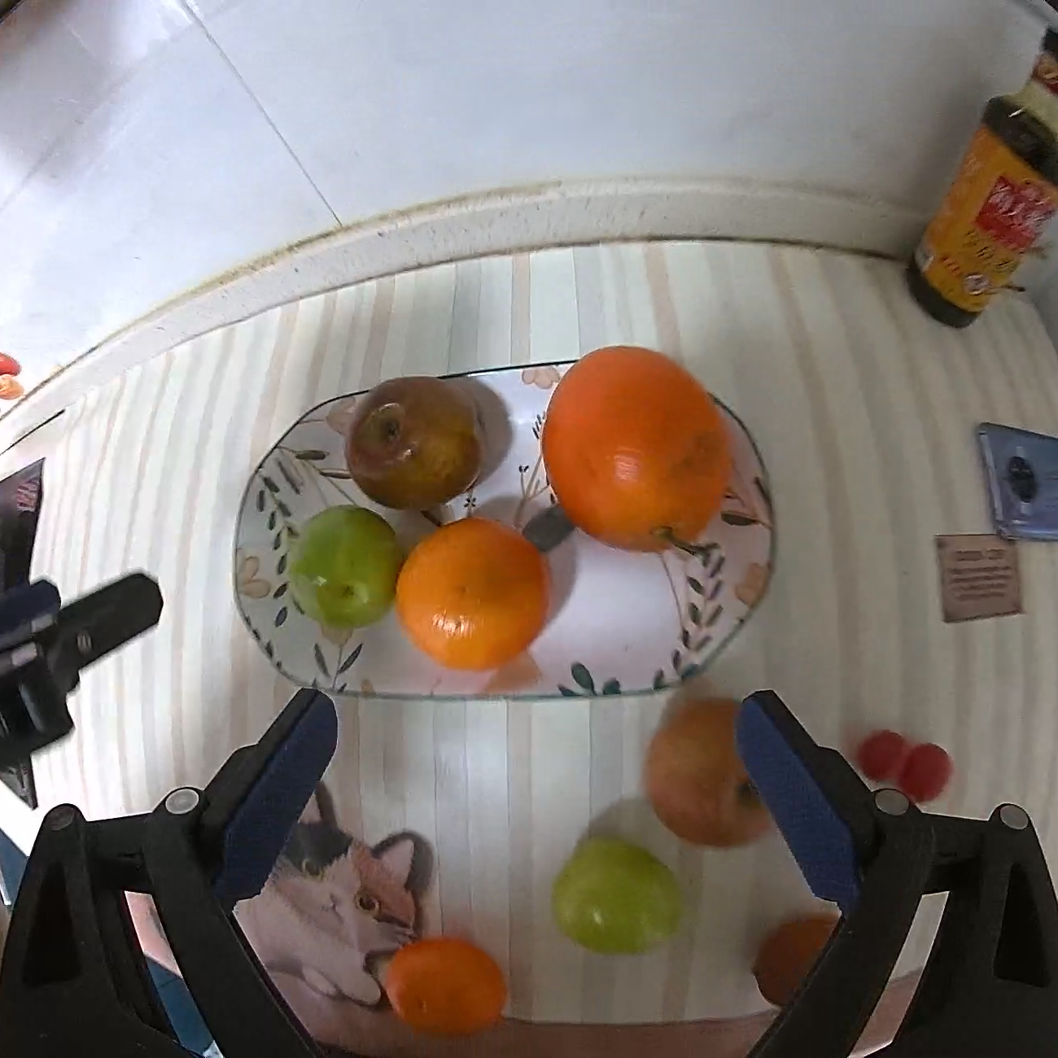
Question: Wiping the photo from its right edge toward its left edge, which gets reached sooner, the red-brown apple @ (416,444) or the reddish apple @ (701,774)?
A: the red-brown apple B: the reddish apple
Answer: B

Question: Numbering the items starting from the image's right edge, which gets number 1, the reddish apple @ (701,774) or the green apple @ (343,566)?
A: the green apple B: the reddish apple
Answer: B

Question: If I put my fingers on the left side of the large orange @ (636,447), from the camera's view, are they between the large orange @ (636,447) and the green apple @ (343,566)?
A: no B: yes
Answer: B

